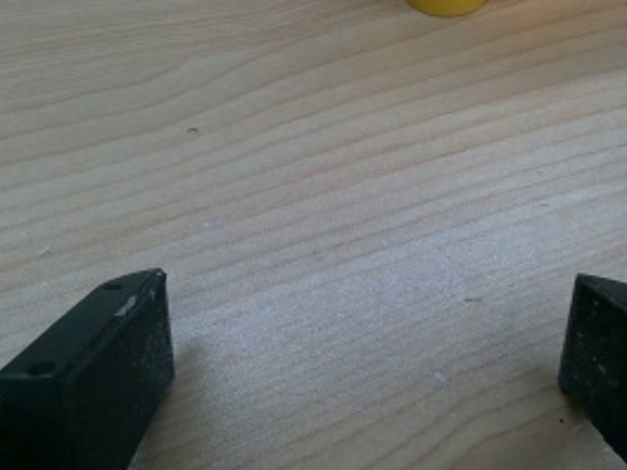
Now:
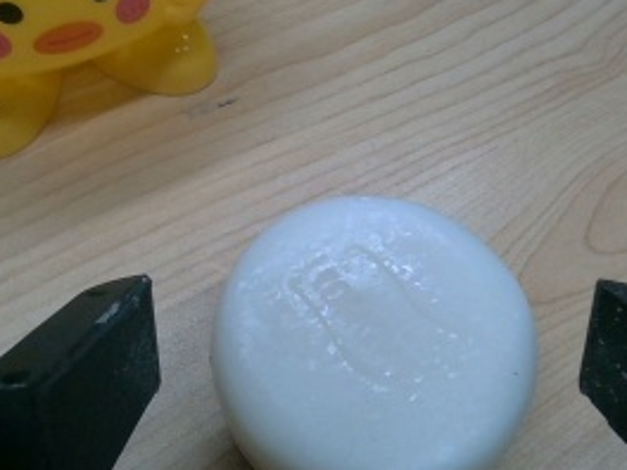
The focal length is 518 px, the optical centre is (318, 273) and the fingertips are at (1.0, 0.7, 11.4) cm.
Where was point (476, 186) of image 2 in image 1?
out of view
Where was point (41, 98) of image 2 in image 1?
out of view
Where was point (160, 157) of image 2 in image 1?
[616, 41]
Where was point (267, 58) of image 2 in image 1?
out of view
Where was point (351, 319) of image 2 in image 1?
out of view
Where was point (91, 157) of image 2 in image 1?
[544, 30]
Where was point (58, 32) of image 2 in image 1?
out of view
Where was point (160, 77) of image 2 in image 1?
out of view
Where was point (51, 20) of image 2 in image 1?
out of view
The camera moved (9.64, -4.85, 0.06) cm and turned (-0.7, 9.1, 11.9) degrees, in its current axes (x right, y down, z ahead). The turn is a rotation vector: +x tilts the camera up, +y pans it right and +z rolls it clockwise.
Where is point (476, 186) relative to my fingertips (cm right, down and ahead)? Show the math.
Same point in image 1: out of view, so can't triangulate
Estimated depth: about 16.1 cm
Right of the camera = (x - centre x) * depth / focal length = (476 - 318) * 16.1 / 518 = 4.9 cm
Down from the camera = (y - centre y) * depth / focal length = (186 - 273) * 16.1 / 518 = -2.7 cm
From the fingertips = (right, down, depth) - fingertips = (4.9, -2.7, 16.1) - (1.0, 0.7, 11.4) = (3.9, -3.4, 4.7) cm
Is that point where the fingertips would close? no
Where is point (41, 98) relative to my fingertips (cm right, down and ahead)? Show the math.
Same point in image 1: out of view, so can't triangulate
Estimated depth: about 16.0 cm
Right of the camera: about -8.7 cm
Down from the camera: about -5.5 cm
From the fingertips = (right, down, depth) - fingertips = (-8.7, -5.5, 16.0) - (1.0, 0.7, 11.4) = (-9.7, -6.2, 4.6) cm
Is that point where the fingertips would close? no
